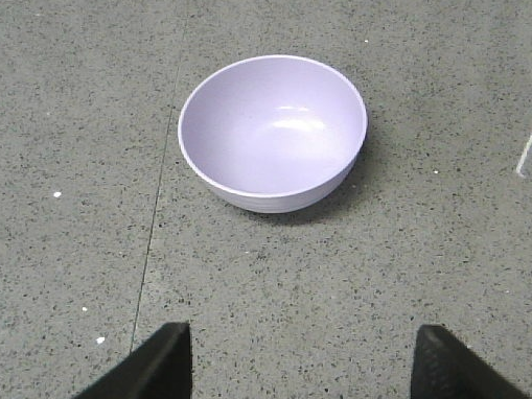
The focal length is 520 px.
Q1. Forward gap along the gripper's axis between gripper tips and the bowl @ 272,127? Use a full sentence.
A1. Looking down the gripper's axis, the fingertips are behind the bowl @ 272,127 by 0.319 metres.

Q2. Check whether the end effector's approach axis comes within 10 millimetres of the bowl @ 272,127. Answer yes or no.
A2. no

